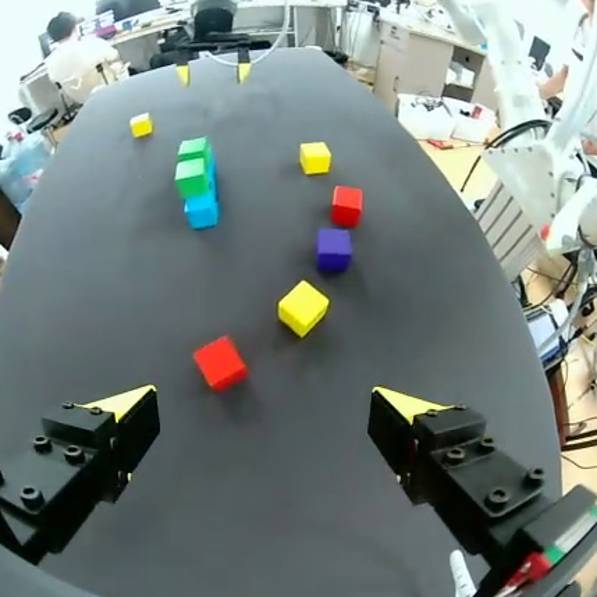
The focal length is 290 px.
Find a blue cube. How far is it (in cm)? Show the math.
Position in the image: (334, 242)
Endpoints: (334, 230), (334, 270)
Size in pixels = 270 - 230 = 40 px
Real size ≈ 3.9 cm
Depth = focal length · real size / size in pixels = 290 · 3.9 / 40 = 28.3 cm
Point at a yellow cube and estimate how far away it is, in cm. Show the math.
Position in the image: (302, 306)
Endpoints: (288, 293), (317, 322)
Size in pixels = √((317 - 288)² + (322 - 293)²) = 41 px
Real size ≈ 3.5 cm
Depth = focal length · real size / size in pixels = 290 · 3.5 / 41 = 24.8 cm
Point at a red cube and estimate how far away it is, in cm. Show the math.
Position in the image: (223, 368)
Endpoints: (203, 374), (238, 354)
Size in pixels = √((238 - 203)² + (374 - 354)²) = 40 px
Real size ≈ 3.1 cm
Depth = focal length · real size / size in pixels = 290 · 3.1 / 40 = 22.5 cm
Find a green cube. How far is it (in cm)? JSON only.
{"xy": [191, 177], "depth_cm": 28.0}
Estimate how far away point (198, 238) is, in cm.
31.4
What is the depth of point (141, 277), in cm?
29.5
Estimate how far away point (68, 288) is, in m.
0.293
